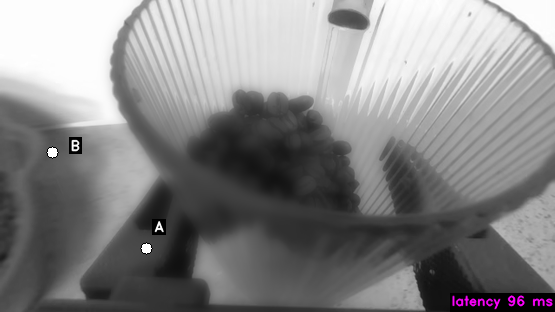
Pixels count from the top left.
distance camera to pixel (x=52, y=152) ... 277 millimeters
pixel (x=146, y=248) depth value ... 73 millimeters
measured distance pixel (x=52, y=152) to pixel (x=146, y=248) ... 279 millimeters
